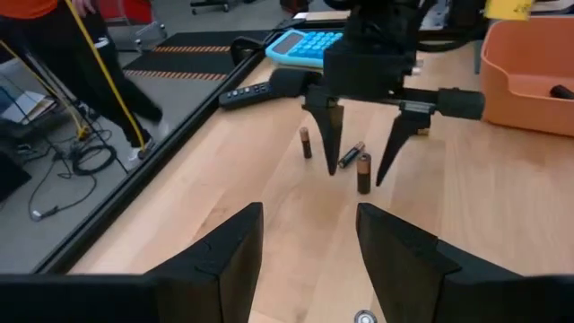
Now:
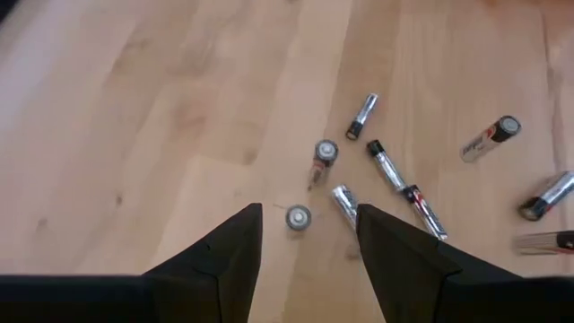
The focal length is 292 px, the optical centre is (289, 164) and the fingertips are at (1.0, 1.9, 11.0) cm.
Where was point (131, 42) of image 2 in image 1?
[216, 207]
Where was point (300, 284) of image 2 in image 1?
out of view
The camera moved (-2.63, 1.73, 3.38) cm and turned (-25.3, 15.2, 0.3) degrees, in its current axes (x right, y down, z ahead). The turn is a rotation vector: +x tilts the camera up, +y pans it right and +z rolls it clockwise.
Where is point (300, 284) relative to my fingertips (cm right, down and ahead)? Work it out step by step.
In image 1: out of view, so can't triangulate
Estimated depth ≈ 18.2 cm
Right of the camera = (x - centre x) · depth / focal length = (300 - 289) · 18.2 / 292 = 0.7 cm
Down from the camera = (y - centre y) · depth / focal length = (284 - 164) · 18.2 / 292 = 7.5 cm
Offset = (right, down, depth) - fingertips = (0.7, 7.5, 18.2) - (1.0, 1.9, 11.0) = (-0.3, 5.6, 7.2) cm
Is that point where the fingertips would close? no
